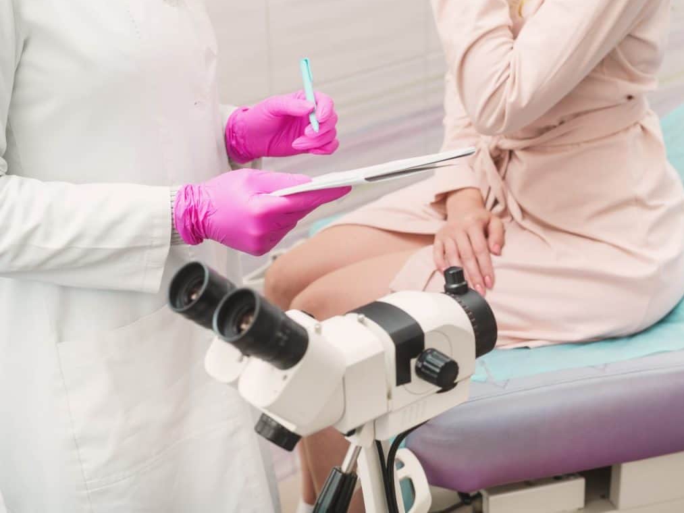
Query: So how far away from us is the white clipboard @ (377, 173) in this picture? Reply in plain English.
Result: The z-distance from the camera to the white clipboard @ (377, 173) is 1.37m.
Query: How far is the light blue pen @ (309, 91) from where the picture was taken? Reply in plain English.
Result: The estimated depth of the light blue pen @ (309, 91) from the camera is 1.70m.
